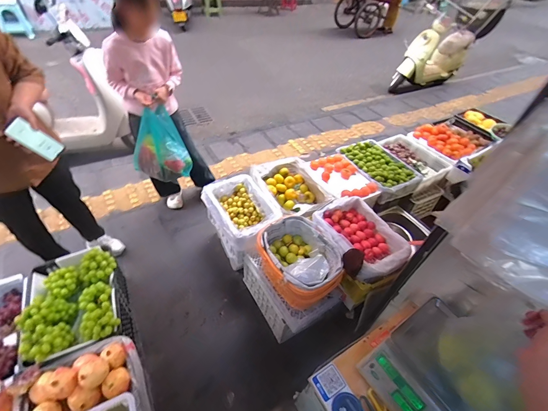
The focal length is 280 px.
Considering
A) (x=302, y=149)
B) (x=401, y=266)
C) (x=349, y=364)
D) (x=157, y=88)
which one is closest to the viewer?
(x=349, y=364)

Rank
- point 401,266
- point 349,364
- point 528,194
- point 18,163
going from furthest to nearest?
1. point 401,266
2. point 18,163
3. point 349,364
4. point 528,194

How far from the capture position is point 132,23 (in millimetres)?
1346

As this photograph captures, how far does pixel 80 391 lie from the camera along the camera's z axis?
990mm

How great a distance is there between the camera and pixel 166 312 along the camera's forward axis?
1.499 m

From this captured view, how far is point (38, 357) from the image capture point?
1.061 meters

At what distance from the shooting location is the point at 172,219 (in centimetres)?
194.4

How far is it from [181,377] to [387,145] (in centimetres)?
201.1

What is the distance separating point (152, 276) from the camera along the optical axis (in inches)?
63.85

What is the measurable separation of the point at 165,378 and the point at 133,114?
1.344 metres

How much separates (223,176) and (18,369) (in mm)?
1619

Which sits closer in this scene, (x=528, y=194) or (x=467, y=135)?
(x=528, y=194)

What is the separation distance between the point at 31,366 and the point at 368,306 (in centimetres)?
139.2

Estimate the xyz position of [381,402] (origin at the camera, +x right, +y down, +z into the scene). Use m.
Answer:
(0.301, 0.551, 0.783)

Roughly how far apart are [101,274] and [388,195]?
5.266 ft

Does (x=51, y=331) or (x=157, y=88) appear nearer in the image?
(x=51, y=331)

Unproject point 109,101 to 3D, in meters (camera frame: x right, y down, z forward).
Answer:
(-1.391, -0.877, 2.367)

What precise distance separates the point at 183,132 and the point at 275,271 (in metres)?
1.034

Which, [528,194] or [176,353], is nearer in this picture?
[528,194]

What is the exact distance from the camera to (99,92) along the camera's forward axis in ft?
7.525

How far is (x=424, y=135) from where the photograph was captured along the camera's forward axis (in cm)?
224.8

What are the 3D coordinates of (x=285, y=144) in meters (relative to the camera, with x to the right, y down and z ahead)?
(0.108, -0.588, 2.685)

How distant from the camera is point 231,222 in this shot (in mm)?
1433
